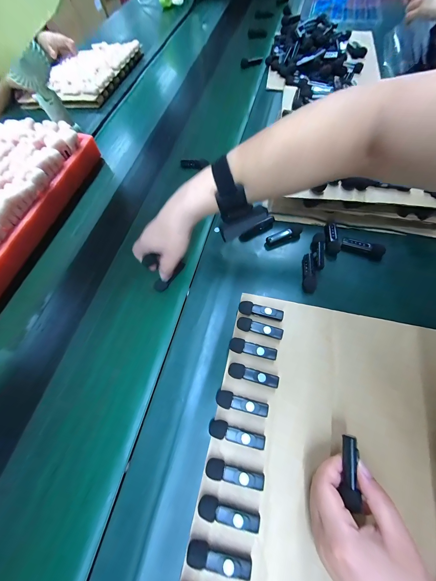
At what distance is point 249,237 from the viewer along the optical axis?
400 mm

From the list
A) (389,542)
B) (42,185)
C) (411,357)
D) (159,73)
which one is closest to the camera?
(389,542)

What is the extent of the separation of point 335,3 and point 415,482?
1.355 metres

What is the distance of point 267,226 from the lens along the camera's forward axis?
0.404 m

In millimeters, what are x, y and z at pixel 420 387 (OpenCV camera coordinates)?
(263, 126, 288)

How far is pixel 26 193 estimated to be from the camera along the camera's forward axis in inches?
16.17

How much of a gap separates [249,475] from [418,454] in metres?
0.207

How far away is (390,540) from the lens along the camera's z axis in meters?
0.183

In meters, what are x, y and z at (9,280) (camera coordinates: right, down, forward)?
(-0.388, -0.019, 0.413)

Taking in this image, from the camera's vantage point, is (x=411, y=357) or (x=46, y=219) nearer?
(x=411, y=357)

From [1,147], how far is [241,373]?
2.159 ft

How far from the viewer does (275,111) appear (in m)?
0.534

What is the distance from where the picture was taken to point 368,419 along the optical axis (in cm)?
28.6

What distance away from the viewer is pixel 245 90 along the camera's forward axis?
635mm

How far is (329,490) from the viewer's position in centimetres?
20.7

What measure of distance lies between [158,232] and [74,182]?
1.114ft

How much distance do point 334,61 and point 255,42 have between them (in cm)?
43.4

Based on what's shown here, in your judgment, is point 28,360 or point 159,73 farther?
point 159,73

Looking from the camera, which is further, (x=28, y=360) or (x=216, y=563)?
(x=28, y=360)

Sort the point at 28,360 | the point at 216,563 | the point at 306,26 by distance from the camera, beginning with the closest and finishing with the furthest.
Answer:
the point at 216,563 → the point at 306,26 → the point at 28,360

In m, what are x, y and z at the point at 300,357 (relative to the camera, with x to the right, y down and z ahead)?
(0.113, 0.092, 0.303)

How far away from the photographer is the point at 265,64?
2.131 feet

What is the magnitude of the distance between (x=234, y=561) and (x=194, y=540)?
0.043 m
